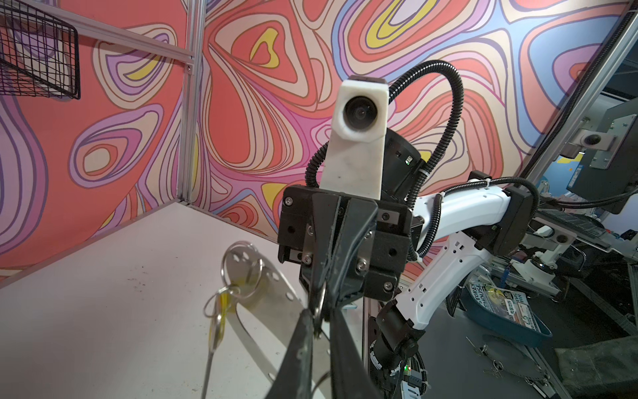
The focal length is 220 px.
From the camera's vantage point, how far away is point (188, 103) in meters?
0.74

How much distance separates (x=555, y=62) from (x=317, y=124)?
60.4cm

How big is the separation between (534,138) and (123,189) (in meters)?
1.14

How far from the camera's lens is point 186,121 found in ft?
2.48

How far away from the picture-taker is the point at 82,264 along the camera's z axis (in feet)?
1.65

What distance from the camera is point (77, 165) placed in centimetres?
51.0

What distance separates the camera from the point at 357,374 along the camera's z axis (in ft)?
0.20

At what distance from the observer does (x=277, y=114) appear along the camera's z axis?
2.316 feet

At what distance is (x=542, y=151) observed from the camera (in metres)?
0.58

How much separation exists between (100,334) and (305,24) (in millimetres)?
790

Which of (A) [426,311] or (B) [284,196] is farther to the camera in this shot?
(A) [426,311]

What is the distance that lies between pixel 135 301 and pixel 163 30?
0.63m

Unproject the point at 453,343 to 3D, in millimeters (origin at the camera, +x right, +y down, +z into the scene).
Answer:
(377, 393, 633)

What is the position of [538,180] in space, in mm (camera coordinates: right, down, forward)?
(592, -39, 606)

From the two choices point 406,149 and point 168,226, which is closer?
point 406,149

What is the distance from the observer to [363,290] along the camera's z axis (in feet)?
0.53

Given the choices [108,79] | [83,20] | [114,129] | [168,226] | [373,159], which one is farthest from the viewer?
[168,226]
